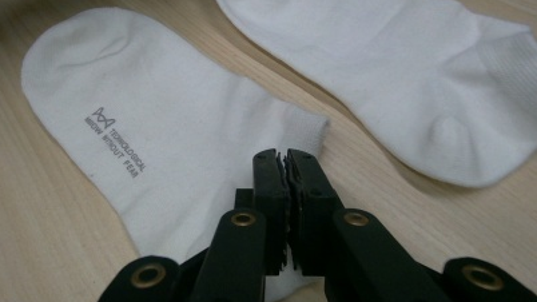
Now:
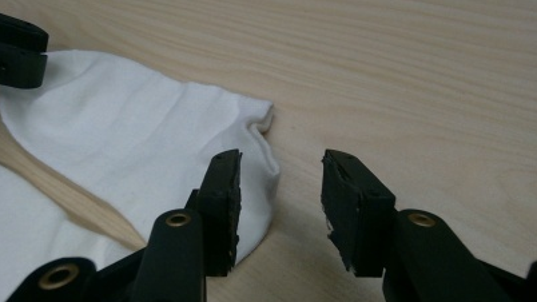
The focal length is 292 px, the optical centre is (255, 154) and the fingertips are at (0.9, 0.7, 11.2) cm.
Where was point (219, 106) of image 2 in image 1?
[458, 22]
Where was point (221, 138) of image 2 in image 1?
[466, 57]
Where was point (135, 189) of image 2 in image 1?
[369, 87]
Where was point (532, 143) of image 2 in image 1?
out of view
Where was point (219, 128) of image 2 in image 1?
[461, 46]
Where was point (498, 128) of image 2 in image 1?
out of view
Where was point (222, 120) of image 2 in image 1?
[462, 38]
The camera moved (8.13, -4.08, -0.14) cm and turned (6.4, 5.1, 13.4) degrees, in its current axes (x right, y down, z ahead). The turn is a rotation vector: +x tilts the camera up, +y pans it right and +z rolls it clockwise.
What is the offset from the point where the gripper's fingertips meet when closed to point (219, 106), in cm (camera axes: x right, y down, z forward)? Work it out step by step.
Same point in image 1: (458, 22)
Lens distortion: small
Corrected for the turn = (458, 22) rotated by (-6.4, -5.1, -13.4) degrees = (385, 29)
Shift in x = 385 - 219 = 166 px
Pixels from centre = 385 - 255 = 130 px
Depth = (focal length * move right - pixels from centre * move ahead) / shift = (292 * 8.13 - 130 * (-0.14)) / 166 = (2373.96 - (-18.2)) / 166 = 2392.16 / 166 = 14.4 cm
Right of the camera = (x - centre x) * depth / focal length = (219 - 255) * 14.4 / 292 = -1.8 cm
Down from the camera = (y - centre y) * depth / focal length = (106 - 154) * 14.4 / 292 = -2.4 cm
Offset = (right, down, depth) - fingertips = (-1.8, -2.4, 14.4) - (0.9, 0.7, 11.2) = (-2.7, -3.1, 3.2) cm
Would the fingertips close on that exact spot? no
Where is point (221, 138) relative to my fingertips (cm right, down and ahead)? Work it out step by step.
Same point in image 1: (466, 57)
Lens distortion: small
Corrected for the turn = (466, 57) rotated by (-6.4, -5.1, -13.4) degrees = (401, 57)
Shift in x = 401 - 221 = 180 px
Pixels from centre = 401 - 255 = 146 px
Depth = (focal length * move right - pixels from centre * move ahead) / shift = (292 * 8.13 - 146 * (-0.14)) / 180 = (2373.96 - (-20.44)) / 180 = 2394.4 / 180 = 13.3 cm
Right of the camera = (x - centre x) * depth / focal length = (221 - 255) * 13.3 / 292 = -1.5 cm
Down from the camera = (y - centre y) * depth / focal length = (138 - 154) * 13.3 / 292 = -0.7 cm
Offset = (right, down, depth) - fingertips = (-1.5, -0.7, 13.3) - (0.9, 0.7, 11.2) = (-2.4, -1.4, 2.1) cm
Would the fingertips close on that exact spot? no
